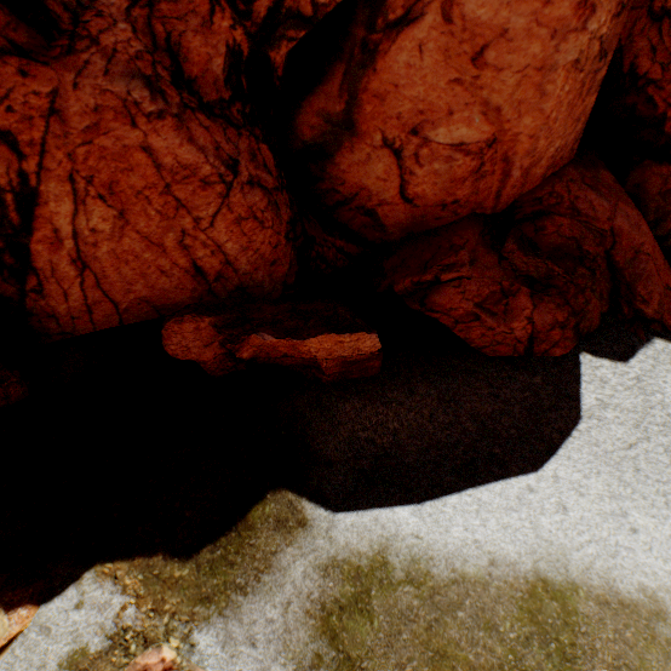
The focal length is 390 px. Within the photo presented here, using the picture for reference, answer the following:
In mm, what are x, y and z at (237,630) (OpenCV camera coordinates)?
(-1891, 5693, 7515)

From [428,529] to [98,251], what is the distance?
1202 cm

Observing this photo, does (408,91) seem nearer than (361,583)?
No

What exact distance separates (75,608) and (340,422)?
6.74 metres

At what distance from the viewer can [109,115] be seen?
34.8 ft

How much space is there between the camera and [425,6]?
12.8 meters

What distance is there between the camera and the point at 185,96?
11.9 metres

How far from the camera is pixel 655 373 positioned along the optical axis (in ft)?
42.5

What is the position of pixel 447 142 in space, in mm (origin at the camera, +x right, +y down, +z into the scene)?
(4169, -7223, 14452)

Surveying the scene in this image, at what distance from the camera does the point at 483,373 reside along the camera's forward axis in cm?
1235

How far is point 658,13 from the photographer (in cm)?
1621

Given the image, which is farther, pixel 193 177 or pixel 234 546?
pixel 193 177

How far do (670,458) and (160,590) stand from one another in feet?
43.4

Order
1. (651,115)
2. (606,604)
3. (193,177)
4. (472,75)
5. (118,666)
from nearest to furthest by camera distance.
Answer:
1. (118,666)
2. (606,604)
3. (193,177)
4. (472,75)
5. (651,115)

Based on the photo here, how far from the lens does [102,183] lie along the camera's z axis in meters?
11.1

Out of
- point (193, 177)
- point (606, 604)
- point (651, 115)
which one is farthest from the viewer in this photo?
point (651, 115)

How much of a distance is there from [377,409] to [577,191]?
477 inches

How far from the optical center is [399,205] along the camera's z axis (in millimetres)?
15731

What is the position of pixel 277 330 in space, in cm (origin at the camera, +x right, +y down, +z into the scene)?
(-150, -15, 1006)

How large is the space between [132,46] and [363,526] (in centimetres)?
1428

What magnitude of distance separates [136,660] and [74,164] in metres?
11.7

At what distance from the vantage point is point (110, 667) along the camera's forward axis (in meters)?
7.00

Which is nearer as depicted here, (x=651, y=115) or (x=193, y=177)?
(x=193, y=177)
